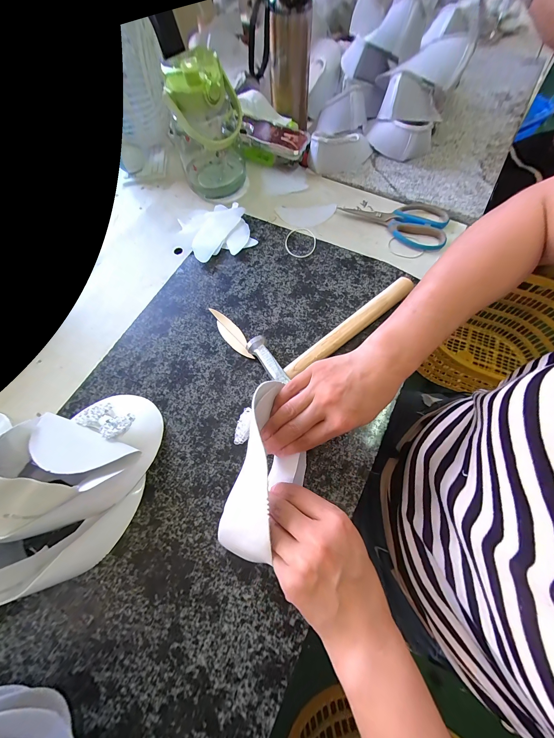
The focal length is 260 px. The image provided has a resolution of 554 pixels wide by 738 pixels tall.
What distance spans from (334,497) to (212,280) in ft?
1.149

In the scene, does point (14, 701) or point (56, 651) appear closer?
point (14, 701)

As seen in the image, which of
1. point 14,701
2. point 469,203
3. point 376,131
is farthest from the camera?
point 376,131

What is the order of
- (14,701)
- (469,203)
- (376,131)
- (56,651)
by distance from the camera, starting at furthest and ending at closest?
(376,131) → (469,203) → (56,651) → (14,701)

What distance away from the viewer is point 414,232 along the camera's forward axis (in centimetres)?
44.1

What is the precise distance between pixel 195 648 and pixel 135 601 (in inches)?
2.90

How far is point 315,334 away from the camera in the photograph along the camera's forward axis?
36.2 cm

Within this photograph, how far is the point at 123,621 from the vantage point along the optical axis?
0.252 meters

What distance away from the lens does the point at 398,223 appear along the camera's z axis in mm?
443

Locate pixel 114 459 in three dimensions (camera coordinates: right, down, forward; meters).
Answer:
(-0.160, 0.089, 0.253)

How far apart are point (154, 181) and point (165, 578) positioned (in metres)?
0.705

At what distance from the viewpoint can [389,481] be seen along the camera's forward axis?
36.1 centimetres

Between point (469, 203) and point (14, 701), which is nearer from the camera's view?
point (14, 701)

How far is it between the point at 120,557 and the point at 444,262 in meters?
0.456

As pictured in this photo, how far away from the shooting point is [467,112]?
0.551m

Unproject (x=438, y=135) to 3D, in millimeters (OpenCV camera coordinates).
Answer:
(325, -471, 514)

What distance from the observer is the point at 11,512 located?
0.199 m

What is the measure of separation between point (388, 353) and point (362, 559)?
0.181 m

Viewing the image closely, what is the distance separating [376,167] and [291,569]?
0.661 meters

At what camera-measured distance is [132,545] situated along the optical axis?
0.277 m

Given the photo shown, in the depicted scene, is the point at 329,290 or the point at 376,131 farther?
the point at 376,131

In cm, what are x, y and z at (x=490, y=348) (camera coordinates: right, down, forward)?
(93.3, -9.0, 111.6)

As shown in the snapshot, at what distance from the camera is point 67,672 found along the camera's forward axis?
0.787 feet
